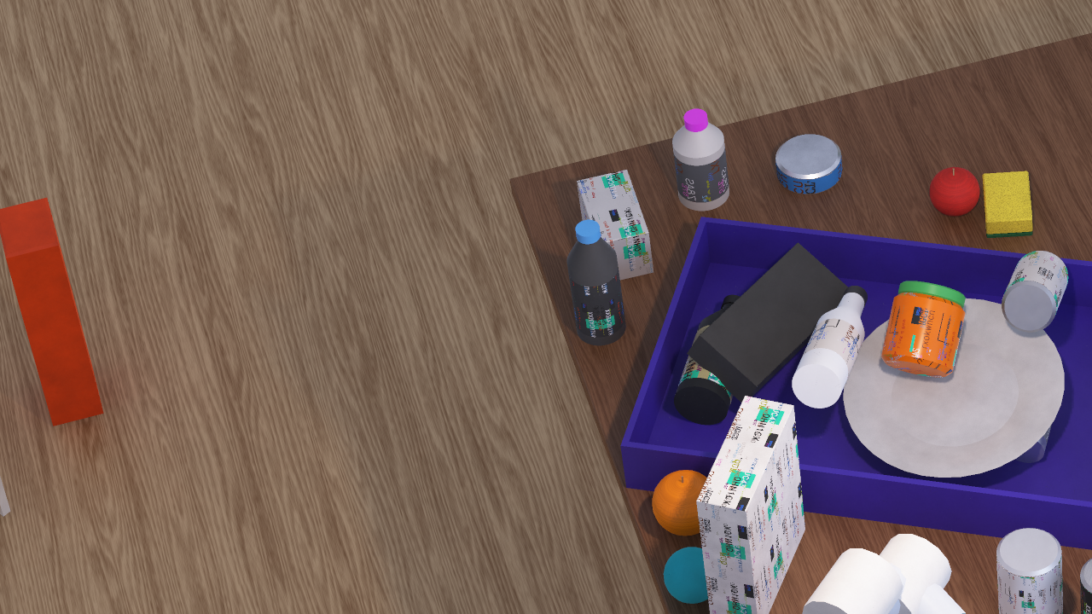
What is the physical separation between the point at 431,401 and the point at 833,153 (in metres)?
1.087

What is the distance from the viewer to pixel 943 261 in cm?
503.5

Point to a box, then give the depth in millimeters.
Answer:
(752, 509), 4578 millimeters

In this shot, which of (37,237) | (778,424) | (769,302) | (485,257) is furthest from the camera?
(485,257)

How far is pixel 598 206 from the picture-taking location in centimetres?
514.4

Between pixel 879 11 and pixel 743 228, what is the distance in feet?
5.260

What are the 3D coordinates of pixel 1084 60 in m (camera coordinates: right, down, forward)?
(0.713, -0.326, 5.347)

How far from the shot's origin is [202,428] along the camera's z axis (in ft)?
20.048

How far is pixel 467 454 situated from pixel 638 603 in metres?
0.401

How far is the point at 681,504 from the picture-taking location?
4780 mm

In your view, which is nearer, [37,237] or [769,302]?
[769,302]

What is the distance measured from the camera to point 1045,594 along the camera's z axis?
4.616 m

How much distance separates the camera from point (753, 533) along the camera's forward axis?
181.25 inches

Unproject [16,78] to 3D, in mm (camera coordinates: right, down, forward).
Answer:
(-881, -380, 6730)

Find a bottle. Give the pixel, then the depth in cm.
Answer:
[700,163], 516.4 cm

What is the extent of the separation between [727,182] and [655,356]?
0.368 meters

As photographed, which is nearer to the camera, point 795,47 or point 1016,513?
point 1016,513

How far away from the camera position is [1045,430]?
4.808 meters

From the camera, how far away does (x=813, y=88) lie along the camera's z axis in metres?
6.503
